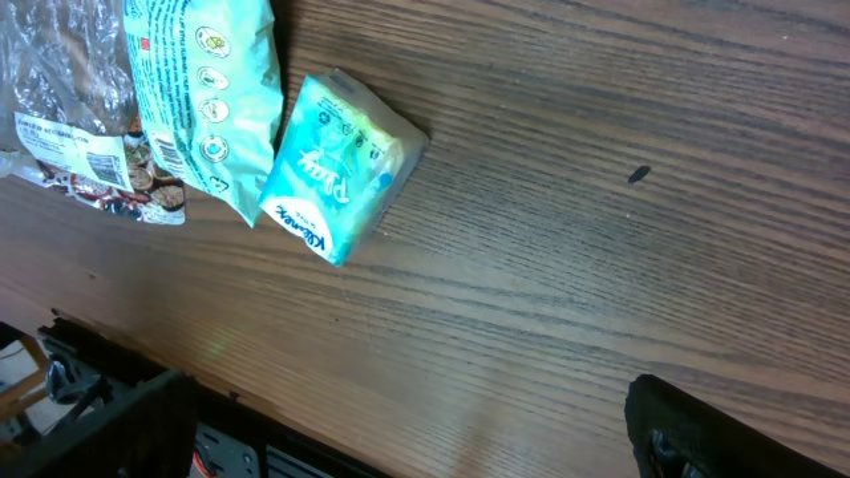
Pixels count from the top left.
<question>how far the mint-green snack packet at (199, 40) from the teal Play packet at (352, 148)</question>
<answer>About 7.1 centimetres</answer>
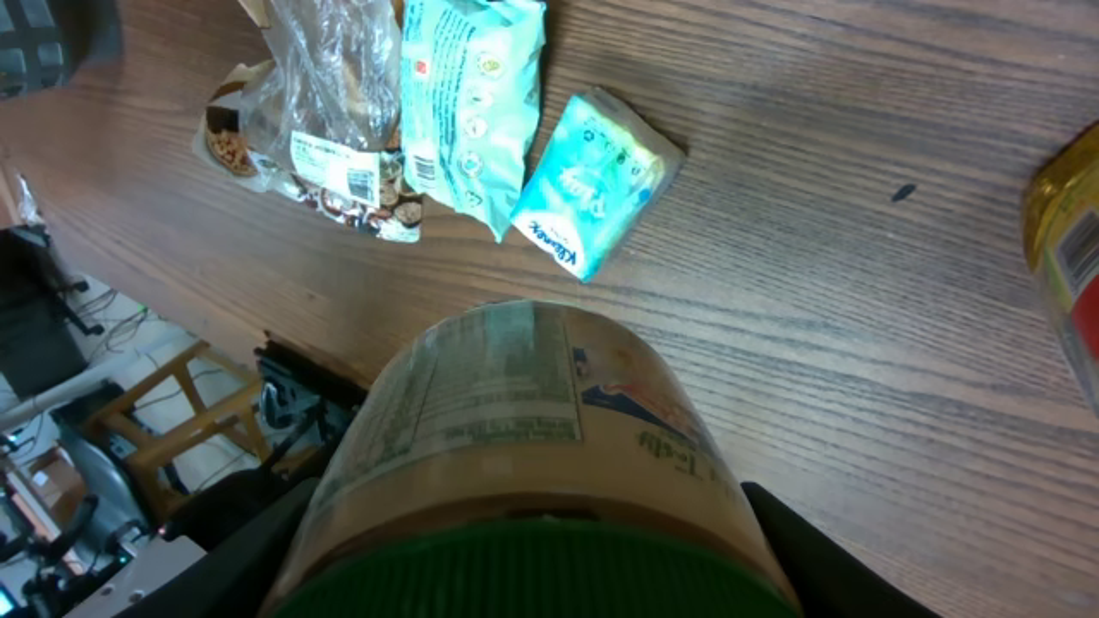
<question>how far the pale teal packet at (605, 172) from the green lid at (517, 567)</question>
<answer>About 20.4 centimetres</answer>
